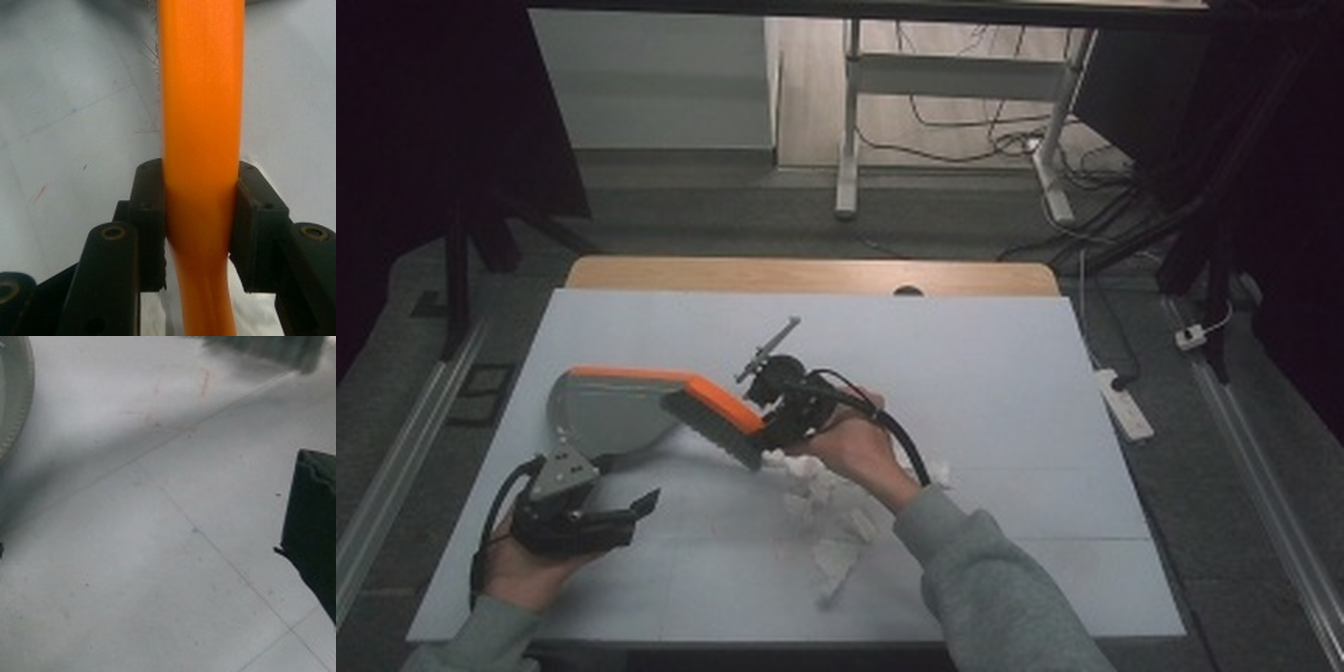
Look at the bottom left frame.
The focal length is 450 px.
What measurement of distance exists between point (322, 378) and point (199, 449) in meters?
0.080

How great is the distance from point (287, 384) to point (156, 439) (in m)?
0.076

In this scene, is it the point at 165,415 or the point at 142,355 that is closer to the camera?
the point at 165,415

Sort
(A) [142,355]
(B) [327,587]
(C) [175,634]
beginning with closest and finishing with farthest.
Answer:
1. (B) [327,587]
2. (C) [175,634]
3. (A) [142,355]

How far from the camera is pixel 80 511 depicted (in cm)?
18.1

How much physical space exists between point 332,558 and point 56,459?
0.429ft

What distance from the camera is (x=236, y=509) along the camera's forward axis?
0.188m

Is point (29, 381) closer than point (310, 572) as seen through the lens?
No

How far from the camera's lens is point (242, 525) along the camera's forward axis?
183 mm

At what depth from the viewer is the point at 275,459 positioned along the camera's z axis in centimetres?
20.4

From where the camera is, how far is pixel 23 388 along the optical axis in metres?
0.202

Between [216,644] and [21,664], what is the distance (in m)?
0.067

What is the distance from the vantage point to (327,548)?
101 millimetres

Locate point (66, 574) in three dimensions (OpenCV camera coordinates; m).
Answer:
(-0.039, 0.027, 0.165)

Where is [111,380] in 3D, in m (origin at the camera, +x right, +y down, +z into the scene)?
(-0.029, -0.062, 0.224)

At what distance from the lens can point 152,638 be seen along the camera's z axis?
0.508 ft

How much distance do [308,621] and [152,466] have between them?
88 mm

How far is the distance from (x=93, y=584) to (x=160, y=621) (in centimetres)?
2.8

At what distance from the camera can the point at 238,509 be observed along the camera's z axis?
0.616ft

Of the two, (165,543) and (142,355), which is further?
(142,355)

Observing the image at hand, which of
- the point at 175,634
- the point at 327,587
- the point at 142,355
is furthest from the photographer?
the point at 142,355

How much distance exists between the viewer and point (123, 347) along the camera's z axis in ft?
0.781

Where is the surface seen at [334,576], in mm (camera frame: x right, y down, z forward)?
(35, 16, 99)
